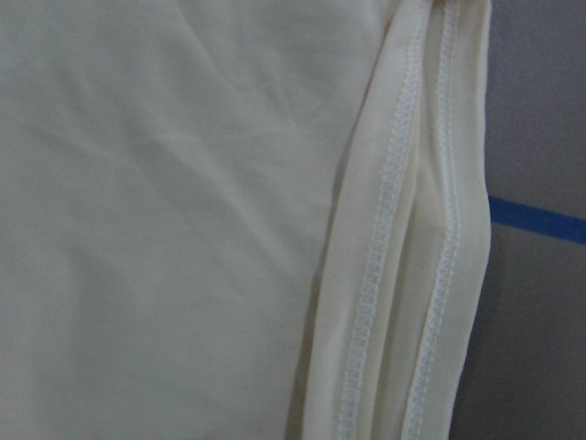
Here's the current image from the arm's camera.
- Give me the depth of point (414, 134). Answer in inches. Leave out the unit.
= 6.7
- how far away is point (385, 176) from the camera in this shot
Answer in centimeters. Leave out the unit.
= 16.3
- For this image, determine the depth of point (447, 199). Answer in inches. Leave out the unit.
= 6.3
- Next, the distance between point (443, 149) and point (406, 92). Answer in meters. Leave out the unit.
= 0.028
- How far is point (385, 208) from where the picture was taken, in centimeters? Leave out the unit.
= 15.9
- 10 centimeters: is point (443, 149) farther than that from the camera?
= Yes
